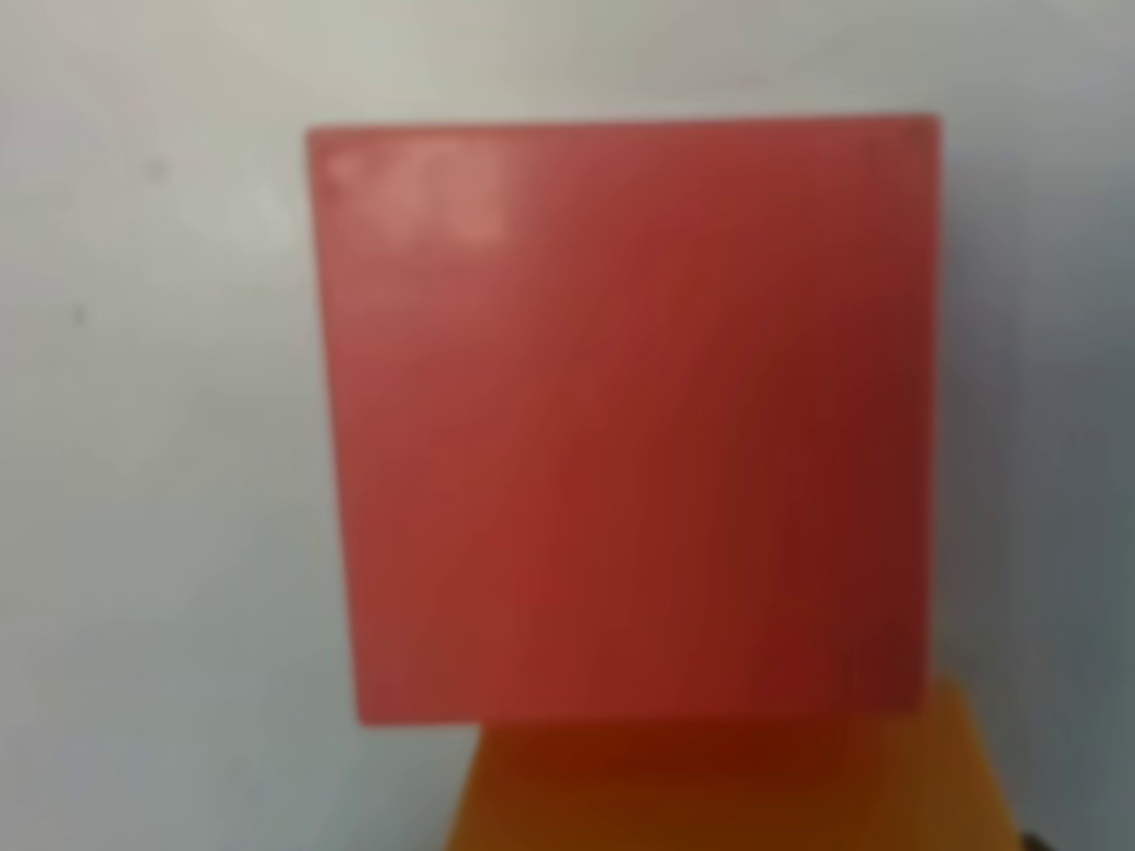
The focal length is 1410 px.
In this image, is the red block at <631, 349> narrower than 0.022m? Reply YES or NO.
NO
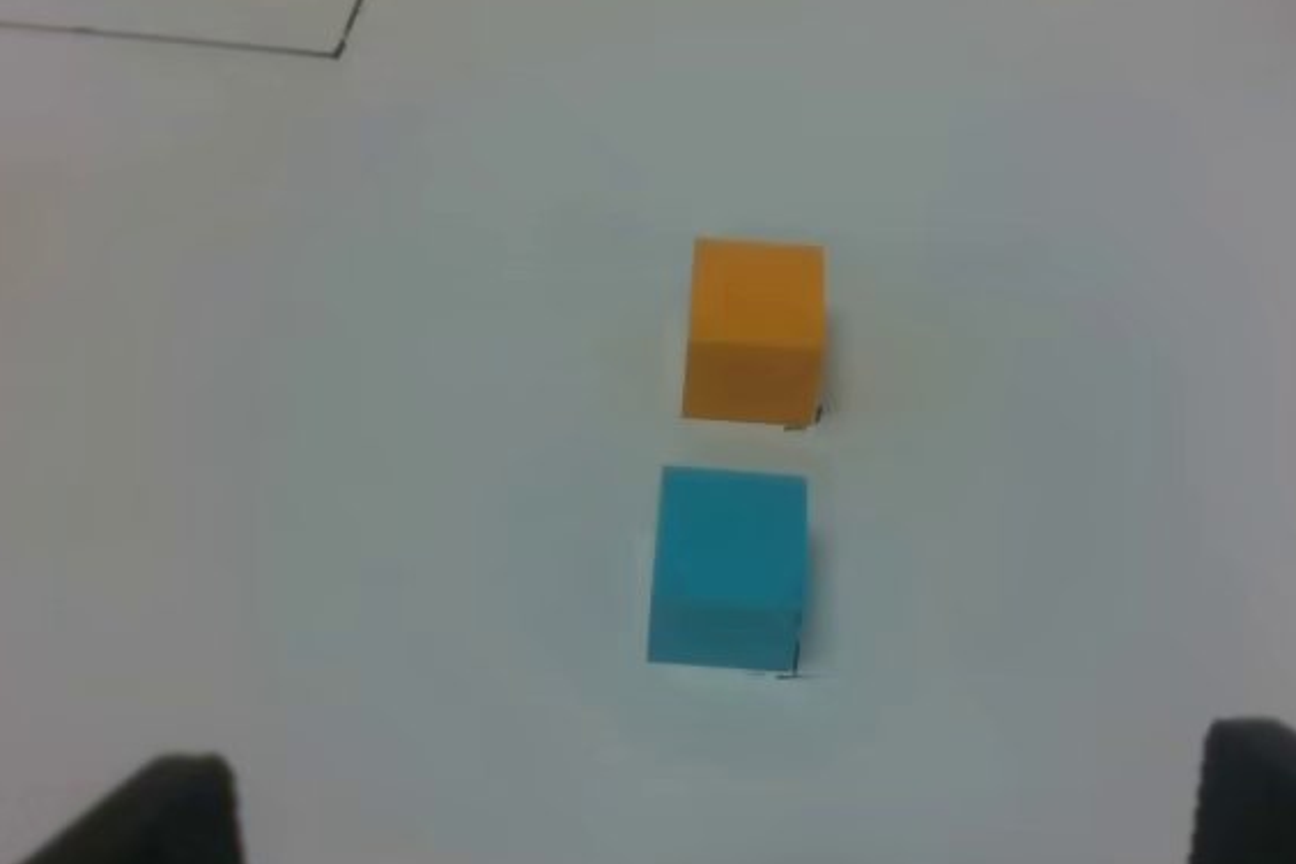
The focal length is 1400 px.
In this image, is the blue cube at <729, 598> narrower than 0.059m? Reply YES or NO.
YES
